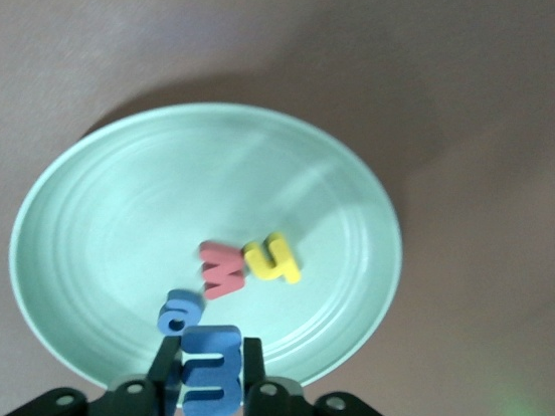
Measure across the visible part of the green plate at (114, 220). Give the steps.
Real span ≈ 18.7 cm
Edge pixels: (10, 245), (400, 243)
Apparent span = √((400 − 10)² + (245 − 243)²) = 390 px
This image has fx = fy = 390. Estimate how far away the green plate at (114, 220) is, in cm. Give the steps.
Distance from the camera = focal length × real span ÷ apparent span = 390 × 18.7 ÷ 390 = 18.7 cm
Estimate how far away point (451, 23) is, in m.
0.168
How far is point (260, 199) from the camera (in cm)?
20.4
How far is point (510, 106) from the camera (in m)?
0.189
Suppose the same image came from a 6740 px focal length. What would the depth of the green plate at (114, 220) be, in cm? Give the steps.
Distance from the camera = focal length × real span ÷ apparent span = 6740 × 18.7 ÷ 390 = 323.2 cm
